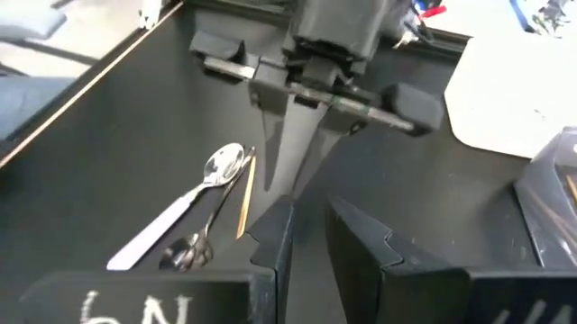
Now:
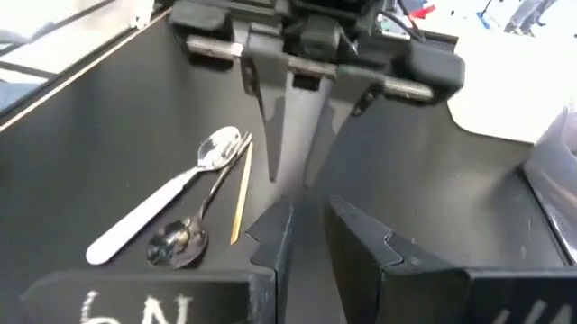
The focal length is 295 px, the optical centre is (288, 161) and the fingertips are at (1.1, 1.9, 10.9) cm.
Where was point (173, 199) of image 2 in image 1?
[181, 216]
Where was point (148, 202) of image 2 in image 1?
[156, 221]
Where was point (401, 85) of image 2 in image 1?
[387, 118]
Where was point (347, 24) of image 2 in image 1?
[344, 66]
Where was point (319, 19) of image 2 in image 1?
[320, 61]
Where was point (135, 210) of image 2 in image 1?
[145, 230]
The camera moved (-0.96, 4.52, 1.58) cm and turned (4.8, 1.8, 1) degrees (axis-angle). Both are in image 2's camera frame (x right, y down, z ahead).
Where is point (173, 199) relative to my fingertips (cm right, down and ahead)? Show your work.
In image 1: (181, 216)
Lens distortion: small
Corrected for the turn = (181, 216) rotated by (-4.8, -1.8, -1) degrees = (169, 245)
Parallax in y = 245 − 199 = 46 px
Pixels from centre = 245 − 161 = 84 px
Depth = (focal length × move down − pixels from centre × move ahead) ÷ parallax = (295 × 4.52 − 84 × 1.58) ÷ 46 = (1333.4 − 132.72) ÷ 46 = 1200.68 ÷ 46 = 26.1 cm
Right of the camera = (x − centre x) × depth ÷ focal length = (173 − 288) × 26.1 ÷ 295 = -10.2 cm
Down from the camera = (y − centre y) × depth ÷ focal length = (199 − 161) × 26.1 ÷ 295 = 3.4 cm
From the fingertips = (right, down, depth) − fingertips = (-10.2, 3.4, 26.1) − (1.1, 1.9, 10.9) = (-11.3, 1.5, 15.2) cm
Between the fingers? no
